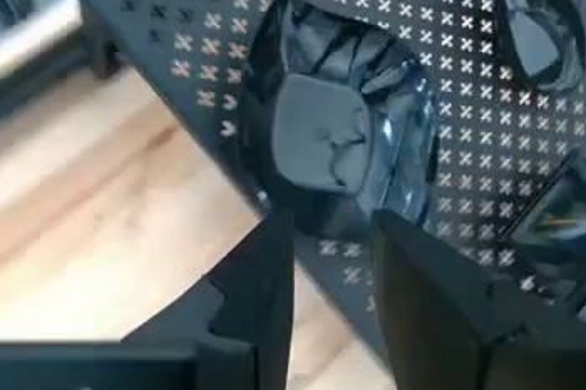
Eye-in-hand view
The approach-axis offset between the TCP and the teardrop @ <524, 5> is 170 mm.
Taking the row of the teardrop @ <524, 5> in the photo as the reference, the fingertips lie below it.
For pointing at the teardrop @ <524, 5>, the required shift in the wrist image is up.
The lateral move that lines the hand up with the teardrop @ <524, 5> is 104 mm right.
